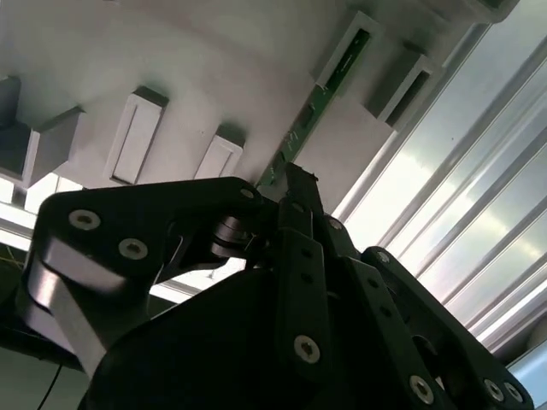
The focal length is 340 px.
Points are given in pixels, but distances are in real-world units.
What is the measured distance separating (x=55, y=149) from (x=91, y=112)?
0.03 m

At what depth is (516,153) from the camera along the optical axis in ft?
0.70

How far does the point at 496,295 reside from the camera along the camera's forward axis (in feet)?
0.90

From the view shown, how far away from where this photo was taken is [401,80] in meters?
0.16

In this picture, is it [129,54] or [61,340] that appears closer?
[61,340]

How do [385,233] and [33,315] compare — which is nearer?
[33,315]

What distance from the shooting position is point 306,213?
126 millimetres

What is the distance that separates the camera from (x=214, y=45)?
171mm

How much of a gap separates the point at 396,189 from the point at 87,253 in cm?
19.7

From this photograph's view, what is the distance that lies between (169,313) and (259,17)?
0.493ft

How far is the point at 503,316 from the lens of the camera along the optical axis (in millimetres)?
286

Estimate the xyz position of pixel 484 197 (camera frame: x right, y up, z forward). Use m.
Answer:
(0.144, 0.003, 0.228)

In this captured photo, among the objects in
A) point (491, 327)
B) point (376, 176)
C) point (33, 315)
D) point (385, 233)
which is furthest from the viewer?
point (491, 327)

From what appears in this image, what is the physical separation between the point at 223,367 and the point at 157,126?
155 millimetres

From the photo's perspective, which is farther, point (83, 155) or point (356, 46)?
point (83, 155)

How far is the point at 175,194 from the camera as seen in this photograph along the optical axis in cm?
9.9

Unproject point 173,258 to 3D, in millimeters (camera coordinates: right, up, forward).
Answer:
(-29, -16, 98)

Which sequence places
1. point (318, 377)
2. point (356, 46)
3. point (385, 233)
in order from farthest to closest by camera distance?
1. point (385, 233)
2. point (356, 46)
3. point (318, 377)

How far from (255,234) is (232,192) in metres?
0.02

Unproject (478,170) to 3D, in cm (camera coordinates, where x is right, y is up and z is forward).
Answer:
(13.3, 2.1, 21.8)

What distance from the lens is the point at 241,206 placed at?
0.12 meters

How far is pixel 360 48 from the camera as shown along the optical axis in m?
0.15

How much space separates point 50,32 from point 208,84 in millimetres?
81
